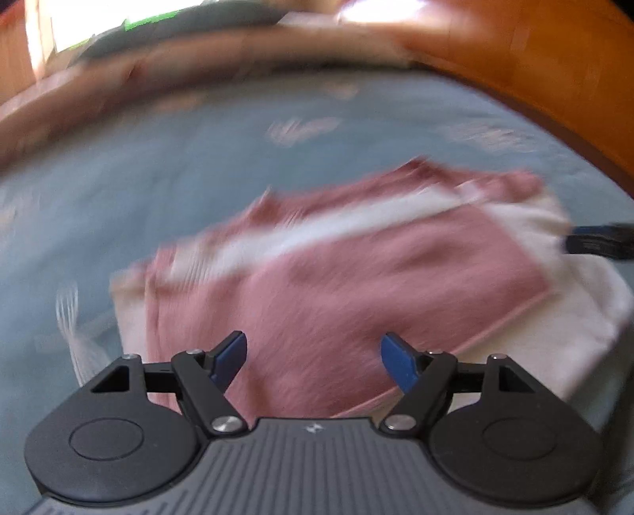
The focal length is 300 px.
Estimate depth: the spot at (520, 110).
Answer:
60.6 centimetres
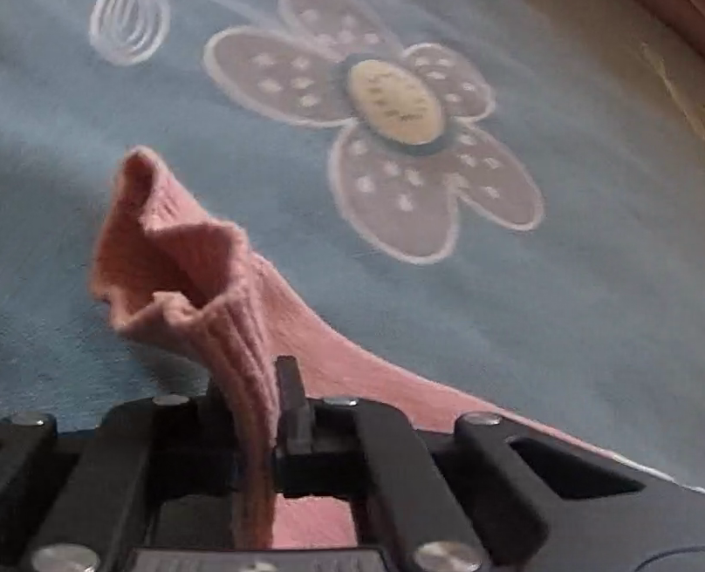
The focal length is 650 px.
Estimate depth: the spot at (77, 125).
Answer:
21.2 centimetres
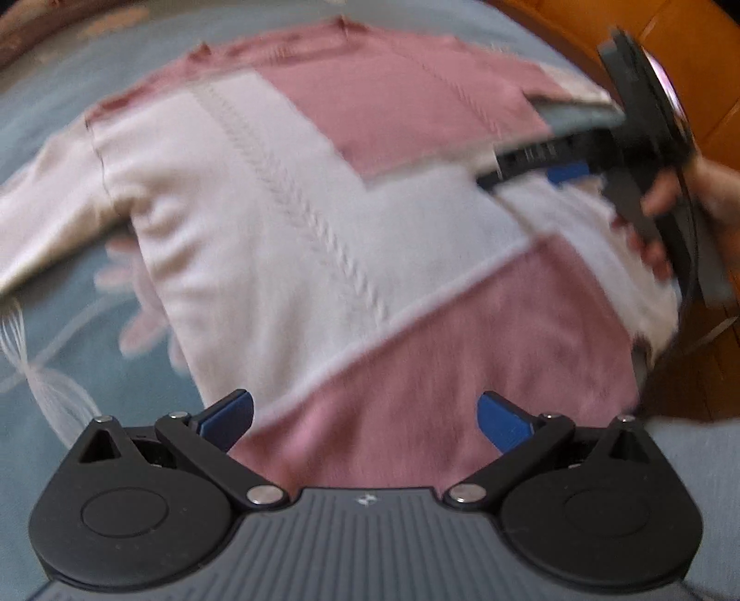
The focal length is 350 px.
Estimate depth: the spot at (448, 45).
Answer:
37.7 centimetres
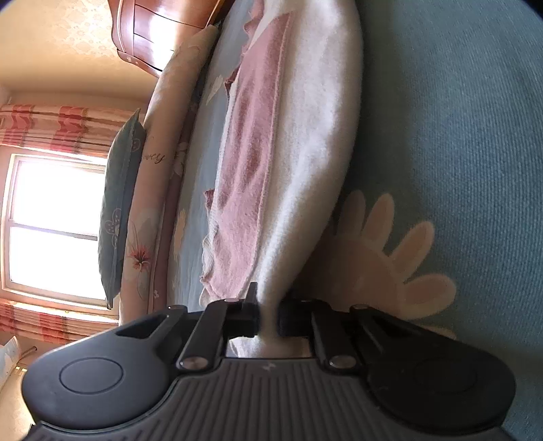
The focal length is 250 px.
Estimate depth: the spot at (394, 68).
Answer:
10.6 centimetres
